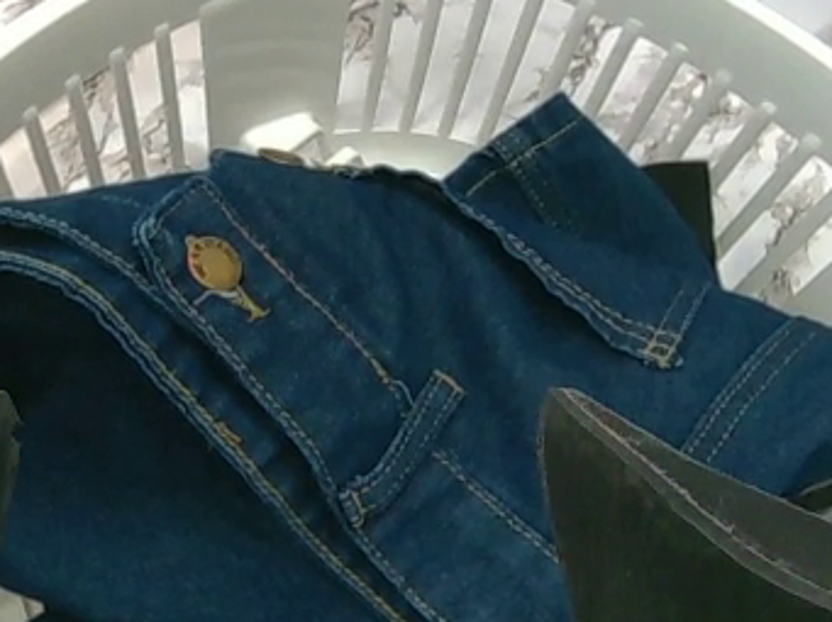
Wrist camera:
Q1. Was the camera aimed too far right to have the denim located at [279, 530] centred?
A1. yes

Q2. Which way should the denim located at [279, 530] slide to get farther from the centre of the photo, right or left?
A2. left

